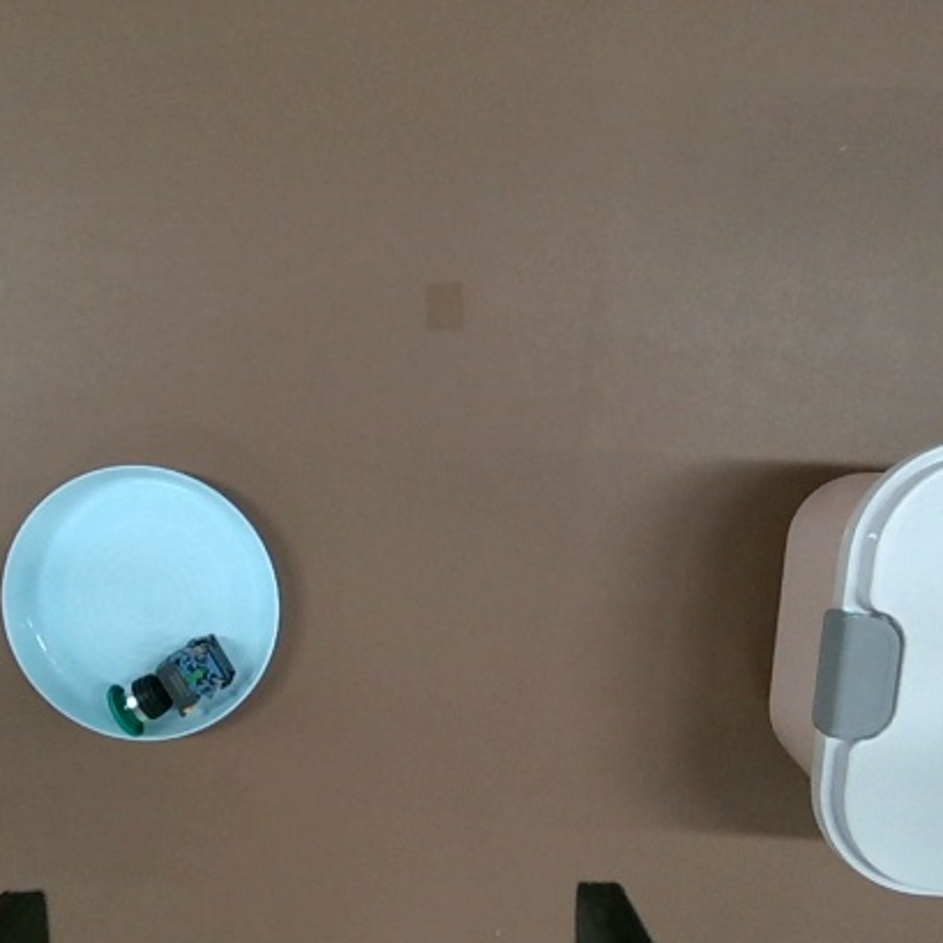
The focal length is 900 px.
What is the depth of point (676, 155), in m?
0.559
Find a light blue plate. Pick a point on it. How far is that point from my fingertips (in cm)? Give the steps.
Where the fingertips would meet: pixel (317, 900), depth ≈ 16.4 cm
Light blue plate: pixel (132, 563), depth ≈ 60.6 cm
Forward = object depth - fingertip depth = 60.6 - 16.4 = 44.2 cm
Right of the fingertips ≈ -15.3 cm
Down from the fingertips ≈ -6.2 cm
Total distance = √(forward² + right² + down²) = √(44.2² + (-15.3)² + (-6.2)²) = 47.2 cm
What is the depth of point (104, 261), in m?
0.579
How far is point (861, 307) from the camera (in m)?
0.570
